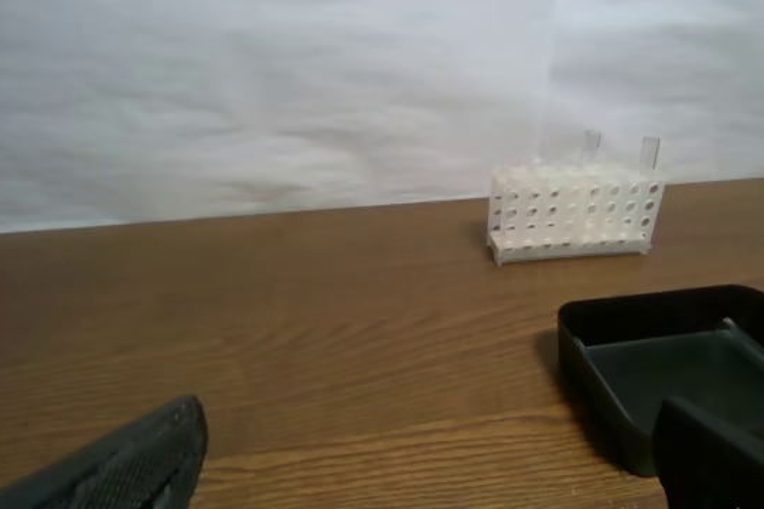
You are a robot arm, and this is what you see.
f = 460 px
Need depth of the black tray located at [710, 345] from the camera.
1. 18 cm 2. 38 cm
Answer: 2.
Quick one: is the black tray leftward of the tool tip?
1. Yes 2. No
Answer: 2.
